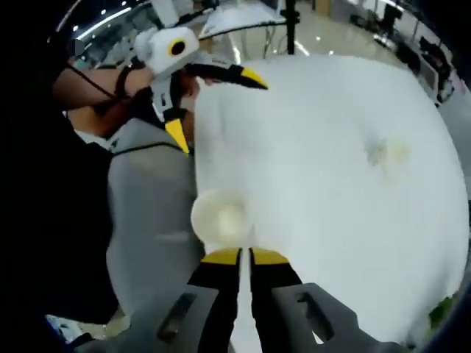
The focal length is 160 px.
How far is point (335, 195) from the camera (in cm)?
26.1
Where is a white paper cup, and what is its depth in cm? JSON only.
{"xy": [219, 222], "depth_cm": 18.4}
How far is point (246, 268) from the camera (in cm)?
24.7
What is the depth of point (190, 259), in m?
0.265
